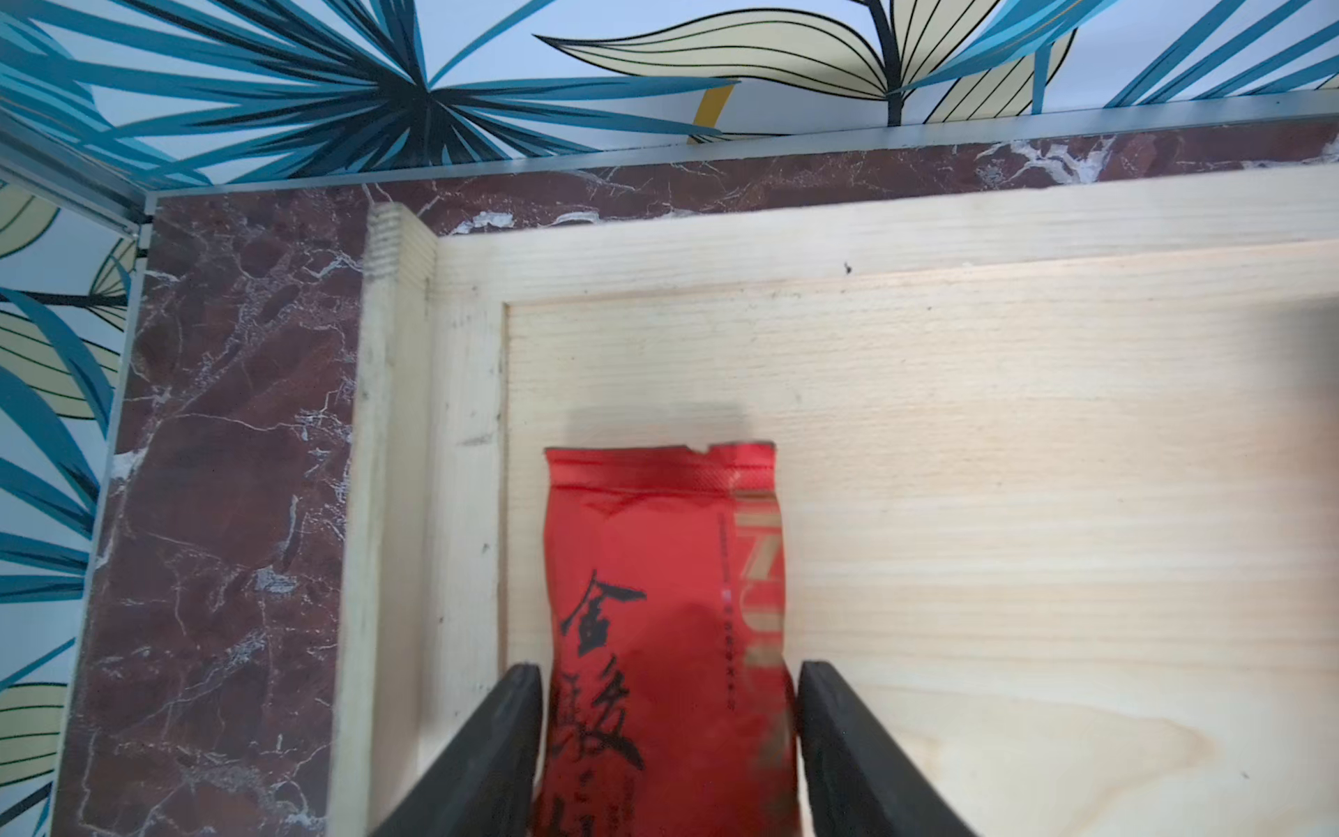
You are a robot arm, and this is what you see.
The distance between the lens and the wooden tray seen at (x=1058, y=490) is 0.112 metres.
